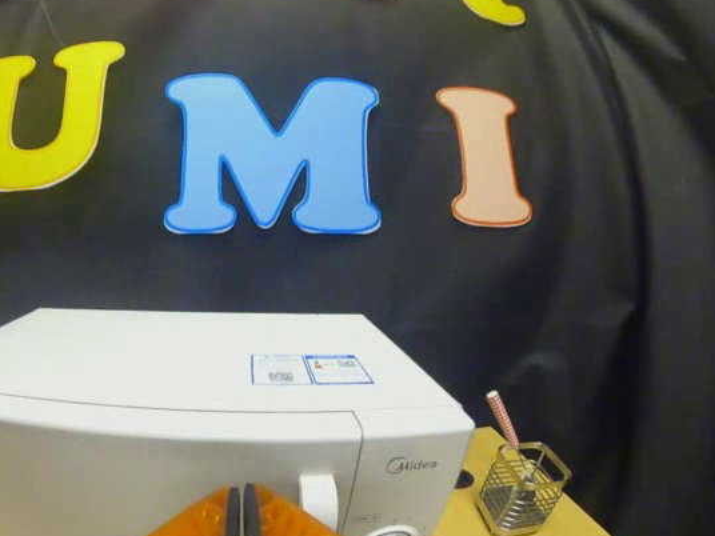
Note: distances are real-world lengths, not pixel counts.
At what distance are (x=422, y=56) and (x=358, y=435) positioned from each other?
748 millimetres

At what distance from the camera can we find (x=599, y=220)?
27.85 inches

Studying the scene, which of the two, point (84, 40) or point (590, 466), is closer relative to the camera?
point (84, 40)

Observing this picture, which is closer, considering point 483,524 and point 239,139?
point 483,524

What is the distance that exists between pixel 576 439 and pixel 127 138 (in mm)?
996

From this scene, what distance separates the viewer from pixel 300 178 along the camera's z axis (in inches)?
26.17

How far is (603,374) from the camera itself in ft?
2.244

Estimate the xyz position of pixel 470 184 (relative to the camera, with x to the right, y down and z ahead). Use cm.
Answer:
(19.8, -16.4, 72.4)

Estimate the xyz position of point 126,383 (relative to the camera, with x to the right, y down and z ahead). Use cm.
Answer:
(-13.6, 7.8, 22.5)

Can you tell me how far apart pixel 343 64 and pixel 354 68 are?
0.063ft

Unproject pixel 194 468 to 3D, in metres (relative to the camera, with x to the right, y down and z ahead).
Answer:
(-0.077, 0.114, 0.184)

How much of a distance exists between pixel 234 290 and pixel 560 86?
77.9 centimetres

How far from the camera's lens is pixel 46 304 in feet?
1.858

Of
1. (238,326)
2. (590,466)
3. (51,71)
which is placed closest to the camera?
(238,326)

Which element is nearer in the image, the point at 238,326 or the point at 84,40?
the point at 238,326

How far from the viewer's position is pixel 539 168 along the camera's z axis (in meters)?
0.749

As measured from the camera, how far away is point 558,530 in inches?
15.72

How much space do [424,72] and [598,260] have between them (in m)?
0.476

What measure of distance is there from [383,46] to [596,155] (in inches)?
17.42

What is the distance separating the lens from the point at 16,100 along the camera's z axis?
0.537 metres

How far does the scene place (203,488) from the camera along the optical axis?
0.611 feet

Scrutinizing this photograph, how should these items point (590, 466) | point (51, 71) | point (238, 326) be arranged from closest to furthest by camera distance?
point (238, 326)
point (51, 71)
point (590, 466)

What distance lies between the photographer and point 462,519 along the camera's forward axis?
0.430m
